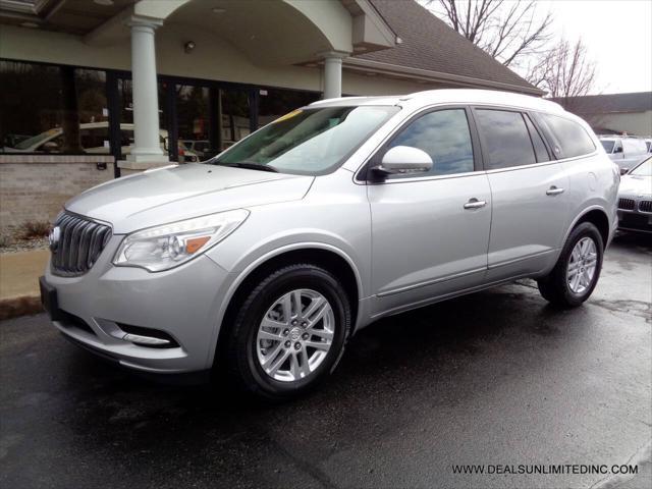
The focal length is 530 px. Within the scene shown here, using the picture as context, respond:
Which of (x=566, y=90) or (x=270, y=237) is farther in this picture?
(x=566, y=90)

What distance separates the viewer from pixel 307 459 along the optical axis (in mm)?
2650

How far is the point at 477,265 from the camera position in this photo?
13.1ft

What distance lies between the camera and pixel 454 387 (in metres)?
3.44

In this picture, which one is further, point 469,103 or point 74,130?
point 74,130

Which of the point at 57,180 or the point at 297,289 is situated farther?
the point at 57,180

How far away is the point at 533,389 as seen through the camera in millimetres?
3443

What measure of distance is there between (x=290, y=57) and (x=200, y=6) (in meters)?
2.34

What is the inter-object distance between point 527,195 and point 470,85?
12.8 meters

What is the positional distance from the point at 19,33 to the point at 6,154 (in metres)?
1.94

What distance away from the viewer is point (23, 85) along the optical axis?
8672 millimetres

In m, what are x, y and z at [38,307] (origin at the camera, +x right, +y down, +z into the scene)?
(-2.63, 0.57, 4.84)

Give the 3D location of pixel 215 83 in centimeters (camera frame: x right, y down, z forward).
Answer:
(-228, -333, 1095)

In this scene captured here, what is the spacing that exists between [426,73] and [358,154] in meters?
11.5

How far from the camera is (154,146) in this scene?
27.1ft

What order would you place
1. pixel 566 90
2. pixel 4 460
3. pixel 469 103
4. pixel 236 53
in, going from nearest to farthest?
pixel 4 460, pixel 469 103, pixel 236 53, pixel 566 90

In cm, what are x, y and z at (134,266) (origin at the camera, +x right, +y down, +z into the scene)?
(-97, 11, 268)

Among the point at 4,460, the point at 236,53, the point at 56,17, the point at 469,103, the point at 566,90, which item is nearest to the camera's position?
the point at 4,460

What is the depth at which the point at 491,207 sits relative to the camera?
156 inches

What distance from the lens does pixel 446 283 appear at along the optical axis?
383 cm

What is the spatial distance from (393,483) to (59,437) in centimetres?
176

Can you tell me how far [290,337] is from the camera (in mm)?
3080

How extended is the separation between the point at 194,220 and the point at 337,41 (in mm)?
7996
